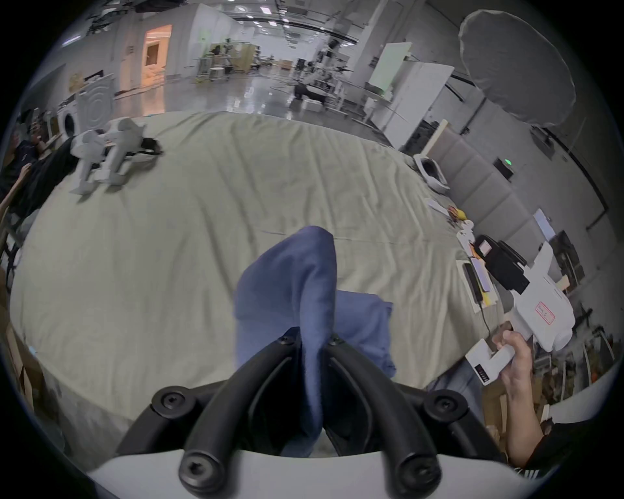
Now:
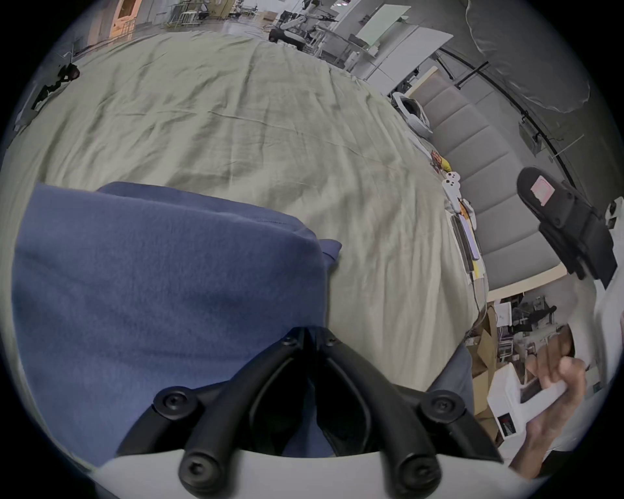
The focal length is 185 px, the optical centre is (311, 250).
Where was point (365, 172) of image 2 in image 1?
[400, 256]
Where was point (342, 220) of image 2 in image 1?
[391, 288]
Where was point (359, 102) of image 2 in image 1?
[391, 187]
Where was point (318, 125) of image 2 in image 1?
[374, 230]
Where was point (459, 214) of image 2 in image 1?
[472, 258]
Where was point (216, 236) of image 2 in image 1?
[352, 303]
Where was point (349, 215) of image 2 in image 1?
[394, 285]
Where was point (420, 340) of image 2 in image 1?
[433, 345]
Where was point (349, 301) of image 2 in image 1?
[396, 324]
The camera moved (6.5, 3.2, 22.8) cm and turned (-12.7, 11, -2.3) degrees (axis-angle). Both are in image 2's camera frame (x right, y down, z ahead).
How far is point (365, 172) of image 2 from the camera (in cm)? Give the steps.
In image 1: (400, 256)
Lens distortion: too large to triangulate
Estimated depth ≈ 24.0 cm
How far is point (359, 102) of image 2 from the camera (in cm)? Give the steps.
In image 1: (391, 187)
Lens distortion: too large to triangulate
Estimated depth ≈ 38.9 cm
